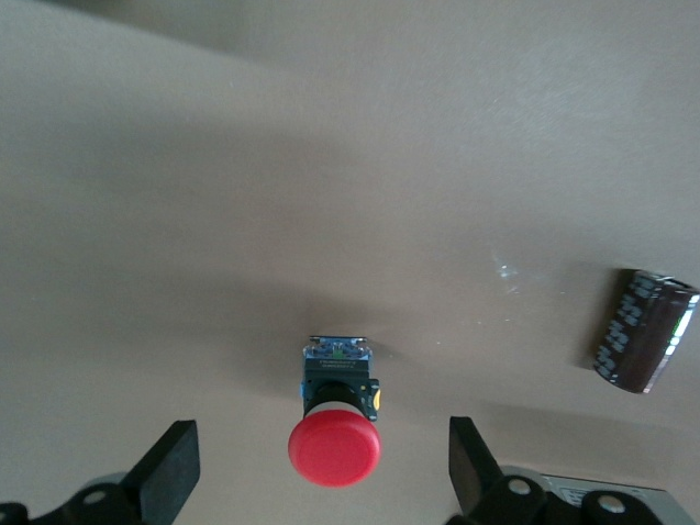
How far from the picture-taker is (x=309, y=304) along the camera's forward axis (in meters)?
0.234

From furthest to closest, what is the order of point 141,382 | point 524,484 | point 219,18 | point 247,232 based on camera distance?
point 141,382
point 247,232
point 219,18
point 524,484

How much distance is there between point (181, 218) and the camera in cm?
21.8

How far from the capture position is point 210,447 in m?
0.265

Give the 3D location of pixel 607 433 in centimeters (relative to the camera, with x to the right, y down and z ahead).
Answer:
(16.3, 10.9, 26.6)

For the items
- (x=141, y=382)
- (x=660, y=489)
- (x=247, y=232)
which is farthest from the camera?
(x=660, y=489)

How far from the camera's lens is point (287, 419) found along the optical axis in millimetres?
259

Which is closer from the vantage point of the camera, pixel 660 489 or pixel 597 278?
pixel 597 278

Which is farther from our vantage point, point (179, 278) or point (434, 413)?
point (434, 413)

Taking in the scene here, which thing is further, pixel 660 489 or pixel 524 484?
pixel 660 489

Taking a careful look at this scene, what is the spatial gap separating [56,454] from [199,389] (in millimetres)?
105

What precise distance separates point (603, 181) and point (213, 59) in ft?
0.653

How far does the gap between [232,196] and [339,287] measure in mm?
73

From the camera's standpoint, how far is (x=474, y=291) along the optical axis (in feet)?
0.765

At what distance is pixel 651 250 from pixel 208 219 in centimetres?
23.6

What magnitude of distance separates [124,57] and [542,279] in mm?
235

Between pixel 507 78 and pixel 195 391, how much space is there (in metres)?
0.238

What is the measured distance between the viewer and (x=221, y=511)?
281mm

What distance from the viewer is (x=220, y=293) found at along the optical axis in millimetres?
231

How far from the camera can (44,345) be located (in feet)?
0.786

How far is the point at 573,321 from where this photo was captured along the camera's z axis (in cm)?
24.0

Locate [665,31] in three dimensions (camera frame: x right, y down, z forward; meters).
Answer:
(0.144, -0.105, 0.193)

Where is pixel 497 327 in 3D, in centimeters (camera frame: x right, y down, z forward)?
(8.4, 3.7, 24.0)
